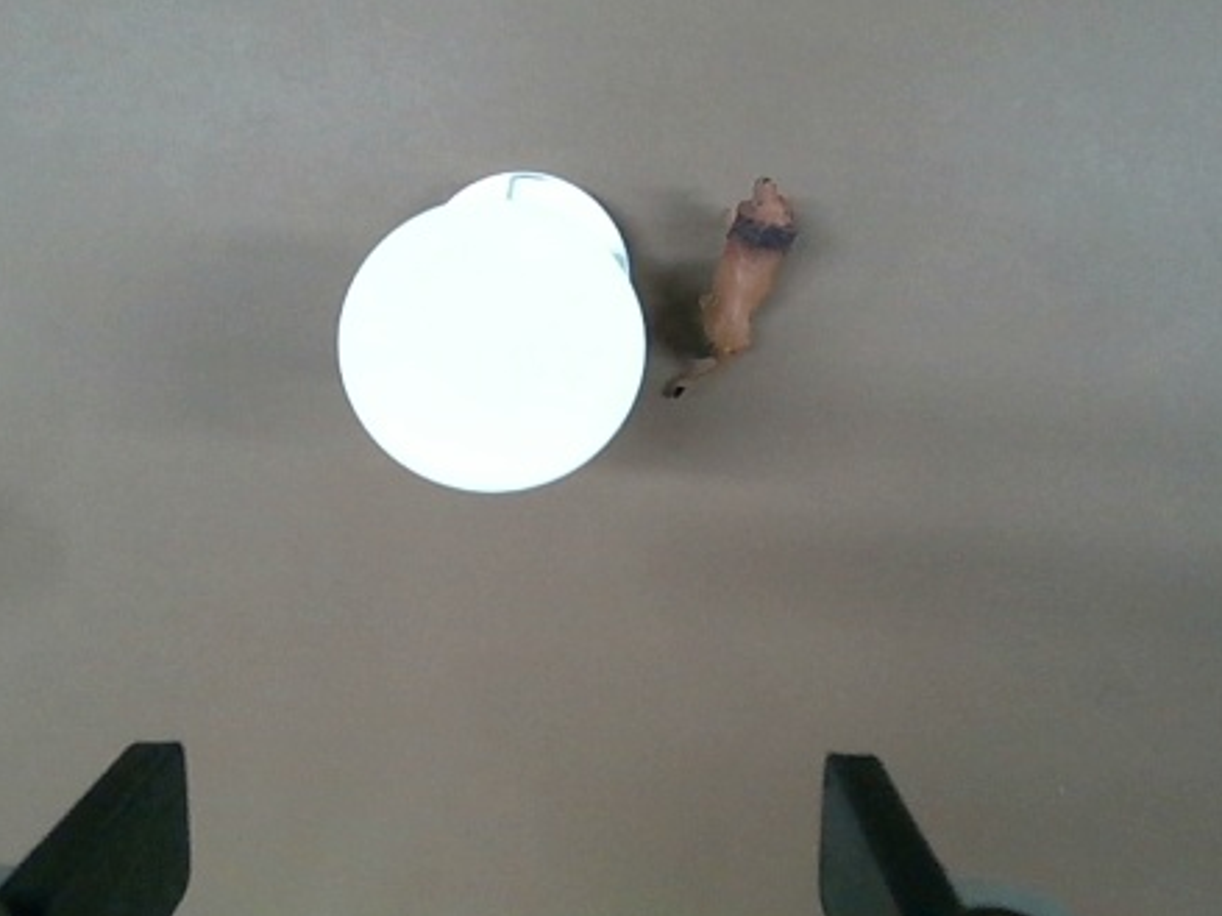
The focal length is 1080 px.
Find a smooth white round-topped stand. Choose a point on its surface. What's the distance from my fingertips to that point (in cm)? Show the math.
Where the fingertips would meet: at (506, 815), depth ≈ 16.4 cm
Smooth white round-topped stand: at (494, 327), depth ≈ 40.3 cm
Ahead = object depth - fingertip depth = 40.3 - 16.4 = 23.9 cm
Right of the fingertips ≈ -1.9 cm
Down from the fingertips ≈ -9.2 cm
Distance = √(ahead² + right² + down²) = √(23.9² + (-1.9)² + (-9.2)²) = 25.7 cm
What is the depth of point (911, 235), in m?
0.617
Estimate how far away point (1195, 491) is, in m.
0.638
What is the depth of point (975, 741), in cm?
66.7
